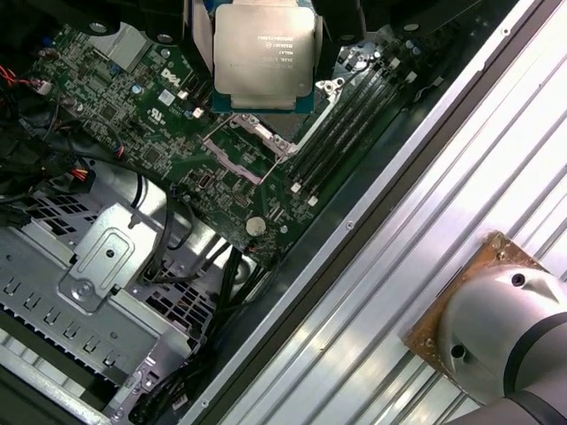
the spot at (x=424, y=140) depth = 195 millimetres
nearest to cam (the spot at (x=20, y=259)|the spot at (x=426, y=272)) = the spot at (x=20, y=259)
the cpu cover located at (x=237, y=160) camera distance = 344 millimetres
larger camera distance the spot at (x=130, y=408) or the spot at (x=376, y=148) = the spot at (x=376, y=148)
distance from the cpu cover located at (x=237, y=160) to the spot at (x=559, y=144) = 337 millimetres
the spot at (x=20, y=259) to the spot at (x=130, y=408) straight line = 141 millimetres
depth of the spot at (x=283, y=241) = 352 millimetres
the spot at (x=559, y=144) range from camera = 365 millimetres
